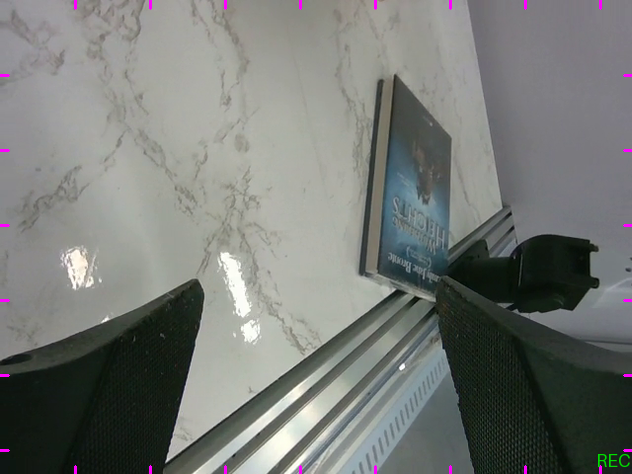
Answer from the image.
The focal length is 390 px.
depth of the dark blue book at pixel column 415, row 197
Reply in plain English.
413mm or so.
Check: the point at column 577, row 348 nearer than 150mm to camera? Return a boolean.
True
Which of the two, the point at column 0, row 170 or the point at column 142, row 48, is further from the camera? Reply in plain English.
I'd go with the point at column 142, row 48.
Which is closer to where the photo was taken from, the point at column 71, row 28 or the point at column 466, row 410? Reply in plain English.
Pretty sure it's the point at column 466, row 410.
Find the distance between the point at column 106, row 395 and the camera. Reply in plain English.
Close to 84mm.
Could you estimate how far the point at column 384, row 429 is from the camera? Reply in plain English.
The camera is 368mm from the point at column 384, row 429.
